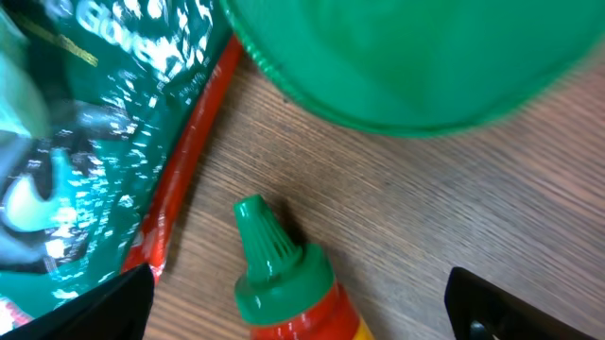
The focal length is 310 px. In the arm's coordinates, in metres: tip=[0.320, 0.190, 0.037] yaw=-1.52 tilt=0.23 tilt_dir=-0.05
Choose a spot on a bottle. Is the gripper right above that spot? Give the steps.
Bottle: at (295, 306)
Where the gripper would land: (298, 251)
Offset right in the image ≈ -0.001 m
Offset up in the image ≈ -0.015 m
Image right, in the arm's axes = (cos(yaw), sin(yaw)) = (cos(-1.52), sin(-1.52)) = (0.051, -0.999)
Image up, in the arm's axes = (-sin(yaw), cos(yaw)) = (0.999, 0.051)
Move = offset right × image right + offset up × image up = -0.001 × (0.051, -0.999) + (-0.015) × (0.999, 0.051) = (-0.015, 0.000) m
Goal = tip + move = (0.320, 0.190) + (-0.015, 0.000) = (0.305, 0.190) m
Length of the move = √((-0.015)² + 0.000²) = 0.015 m
Lined up (within 0.02 m)? 0.015 < 0.02, so yes
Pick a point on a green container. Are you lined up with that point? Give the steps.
Green container: at (402, 67)
Where the gripper would land: (298, 251)
Offset right in the image ≈ 0.044 m
Offset up in the image ≈ 0.070 m
Image right, in the arm's axes = (cos(yaw), sin(yaw)) = (cos(-1.52), sin(-1.52)) = (0.051, -0.999)
Image up, in the arm's axes = (-sin(yaw), cos(yaw)) = (0.999, 0.051)
Move = offset right × image right + offset up × image up = 0.044 × (0.051, -0.999) + 0.070 × (0.999, 0.051) = (0.072, -0.040) m
Goal = tip + move = (0.320, 0.190) + (0.072, -0.040) = (0.392, 0.150) m
Length of the move = √(0.072² + (-0.040)²) = 0.082 m
Lined up (within 0.02 m)? 0.082 ≥ 0.02, so no
